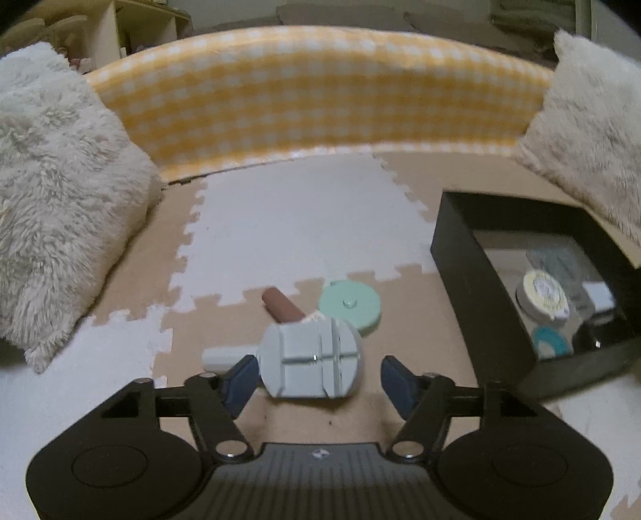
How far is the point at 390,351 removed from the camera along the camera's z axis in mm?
212

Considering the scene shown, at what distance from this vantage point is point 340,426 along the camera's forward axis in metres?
0.176

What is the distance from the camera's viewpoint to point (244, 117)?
0.391 meters

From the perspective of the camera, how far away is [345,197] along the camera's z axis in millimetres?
367

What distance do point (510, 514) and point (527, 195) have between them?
49.6 cm

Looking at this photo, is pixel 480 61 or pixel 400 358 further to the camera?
pixel 480 61

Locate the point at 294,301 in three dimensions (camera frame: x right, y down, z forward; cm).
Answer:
(-2.1, 0.9, 25.1)

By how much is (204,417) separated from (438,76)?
51.7cm

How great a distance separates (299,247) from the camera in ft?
0.984

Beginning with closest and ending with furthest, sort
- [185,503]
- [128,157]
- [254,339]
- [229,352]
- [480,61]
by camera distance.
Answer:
[185,503], [229,352], [254,339], [128,157], [480,61]

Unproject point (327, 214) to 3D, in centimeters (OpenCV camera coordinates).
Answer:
(1.0, -8.9, 34.2)

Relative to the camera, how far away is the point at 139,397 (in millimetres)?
79

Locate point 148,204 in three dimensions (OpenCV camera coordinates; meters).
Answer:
(-0.245, -0.124, 0.365)

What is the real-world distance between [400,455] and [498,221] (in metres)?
0.278

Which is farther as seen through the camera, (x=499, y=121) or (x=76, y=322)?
(x=499, y=121)

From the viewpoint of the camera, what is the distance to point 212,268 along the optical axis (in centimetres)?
28.6

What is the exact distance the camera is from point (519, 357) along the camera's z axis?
0.136 meters

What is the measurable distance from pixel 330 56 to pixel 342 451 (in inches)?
17.57

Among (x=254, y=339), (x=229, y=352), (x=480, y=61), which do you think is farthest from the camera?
(x=480, y=61)

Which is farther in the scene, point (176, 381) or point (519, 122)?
point (519, 122)

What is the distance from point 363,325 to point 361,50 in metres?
0.383

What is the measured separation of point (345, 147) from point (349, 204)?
0.178m

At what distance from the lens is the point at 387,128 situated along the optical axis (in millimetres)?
445
